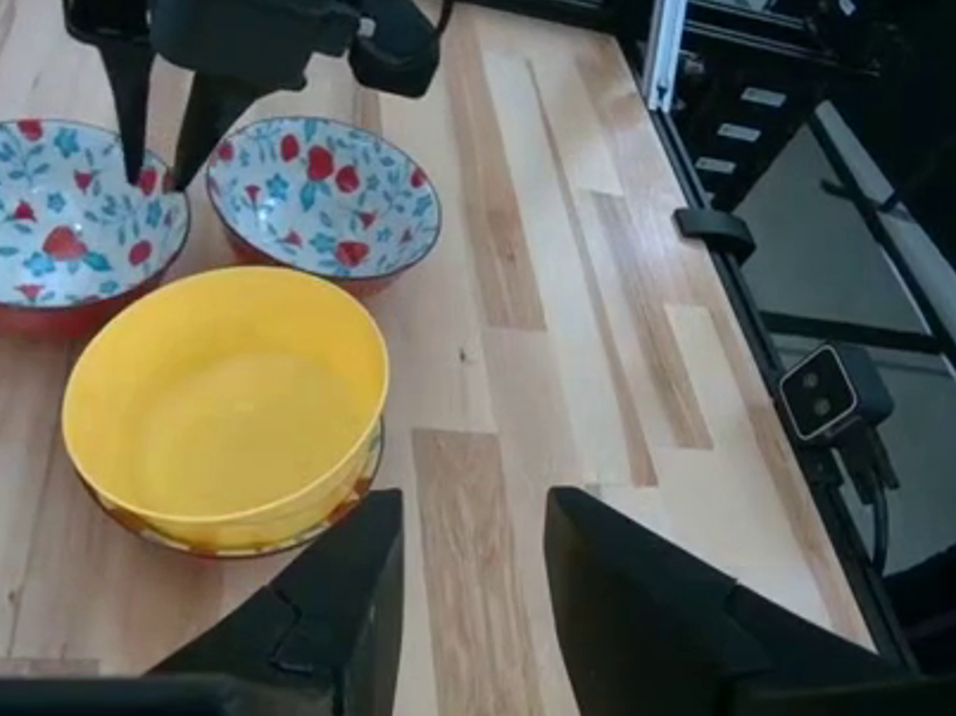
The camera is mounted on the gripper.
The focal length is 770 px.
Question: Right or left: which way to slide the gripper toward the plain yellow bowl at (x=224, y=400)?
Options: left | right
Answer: left

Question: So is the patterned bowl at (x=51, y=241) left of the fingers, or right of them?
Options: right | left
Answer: left

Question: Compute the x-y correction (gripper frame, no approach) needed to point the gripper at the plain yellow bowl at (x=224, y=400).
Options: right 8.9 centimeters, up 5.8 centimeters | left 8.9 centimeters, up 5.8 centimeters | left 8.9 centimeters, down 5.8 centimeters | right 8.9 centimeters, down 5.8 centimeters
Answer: left 8.9 centimeters, down 5.8 centimeters

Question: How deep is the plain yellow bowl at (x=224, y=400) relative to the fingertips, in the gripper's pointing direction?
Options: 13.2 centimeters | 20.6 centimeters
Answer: 20.6 centimeters

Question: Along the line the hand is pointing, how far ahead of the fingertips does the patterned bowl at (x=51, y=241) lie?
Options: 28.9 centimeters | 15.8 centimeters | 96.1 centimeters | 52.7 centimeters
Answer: 28.9 centimeters

